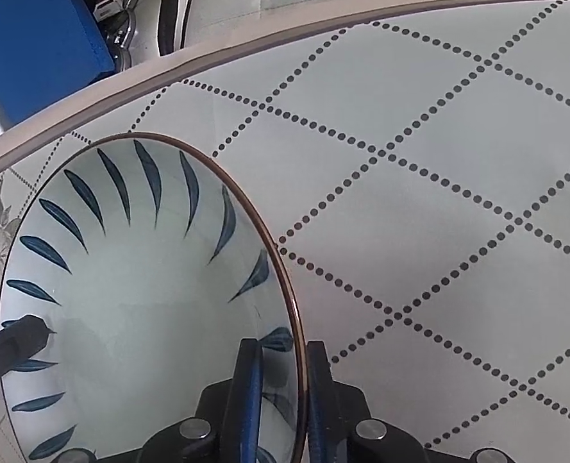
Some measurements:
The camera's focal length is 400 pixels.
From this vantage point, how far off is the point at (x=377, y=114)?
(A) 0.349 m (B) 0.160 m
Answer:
B
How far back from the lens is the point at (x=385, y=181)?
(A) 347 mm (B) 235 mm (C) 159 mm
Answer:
C
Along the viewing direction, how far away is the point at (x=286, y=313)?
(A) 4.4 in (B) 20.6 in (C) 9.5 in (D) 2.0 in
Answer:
A
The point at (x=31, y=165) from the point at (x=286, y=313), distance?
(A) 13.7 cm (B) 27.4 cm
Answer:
B
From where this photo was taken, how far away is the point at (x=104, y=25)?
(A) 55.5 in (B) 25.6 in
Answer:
B
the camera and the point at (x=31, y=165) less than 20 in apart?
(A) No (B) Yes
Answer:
B
